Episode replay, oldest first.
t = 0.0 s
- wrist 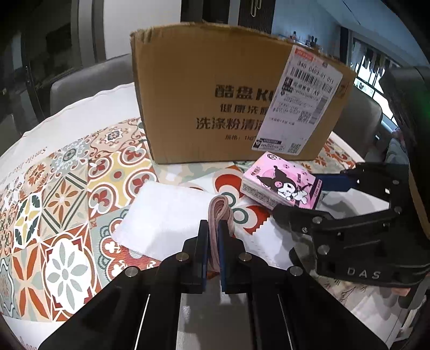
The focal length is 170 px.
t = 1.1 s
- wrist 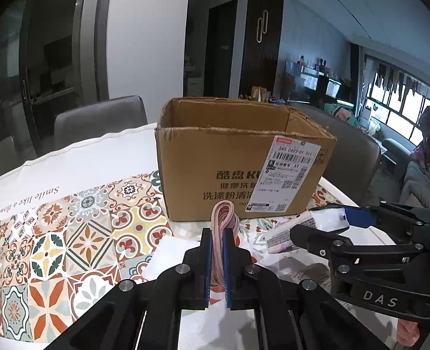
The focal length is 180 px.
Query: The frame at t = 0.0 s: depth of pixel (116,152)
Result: 0.203 m
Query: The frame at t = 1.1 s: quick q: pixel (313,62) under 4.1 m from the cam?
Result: Yes
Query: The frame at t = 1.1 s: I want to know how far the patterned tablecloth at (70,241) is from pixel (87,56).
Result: 1.442 m
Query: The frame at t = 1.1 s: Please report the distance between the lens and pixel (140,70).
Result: 1.100 m
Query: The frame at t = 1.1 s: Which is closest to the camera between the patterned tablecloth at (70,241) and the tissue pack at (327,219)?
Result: The tissue pack
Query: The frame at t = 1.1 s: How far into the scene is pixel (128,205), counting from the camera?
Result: 0.290 m
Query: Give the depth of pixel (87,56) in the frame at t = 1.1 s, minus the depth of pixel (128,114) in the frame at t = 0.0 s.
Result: 0.645 m
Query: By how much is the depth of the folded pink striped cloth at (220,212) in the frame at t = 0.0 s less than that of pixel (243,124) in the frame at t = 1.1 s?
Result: 0.201 m
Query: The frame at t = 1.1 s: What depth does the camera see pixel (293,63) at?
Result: 2.425 m
